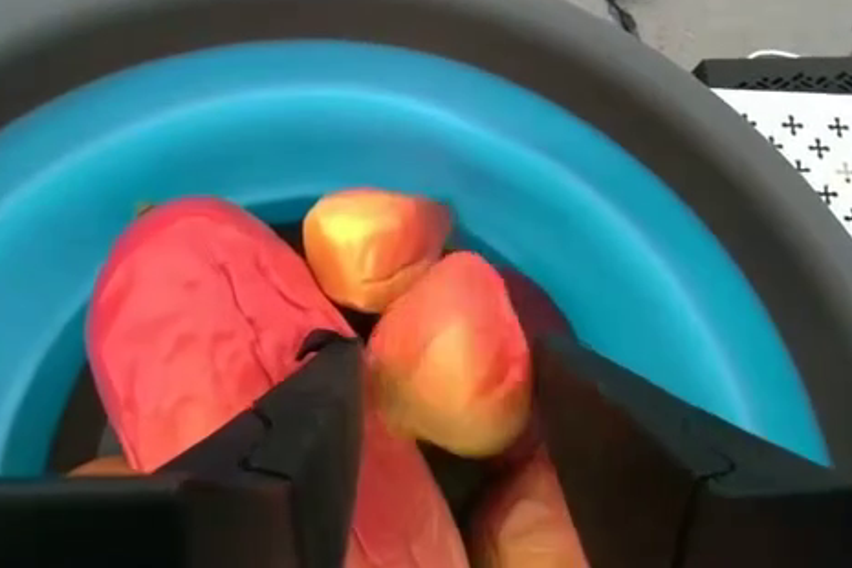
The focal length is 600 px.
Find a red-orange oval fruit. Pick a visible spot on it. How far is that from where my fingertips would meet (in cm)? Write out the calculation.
Where the fingertips would meet: at (446, 351), depth: about 11.0 cm
Red-orange oval fruit: at (376, 231), depth: about 12.8 cm
Ahead = object depth - fingertip depth = 12.8 - 11.0 = 1.8 cm
Right of the fingertips: about -1.3 cm
Down from the fingertips: about -2.2 cm
Distance = sqrt(ahead^2 + right^2 + down^2) = sqrt(1.8^2 + (-1.3)^2 + (-2.2)^2) = 3.1 cm
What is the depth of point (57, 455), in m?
0.149
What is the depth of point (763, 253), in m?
0.106
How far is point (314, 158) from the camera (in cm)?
13.7
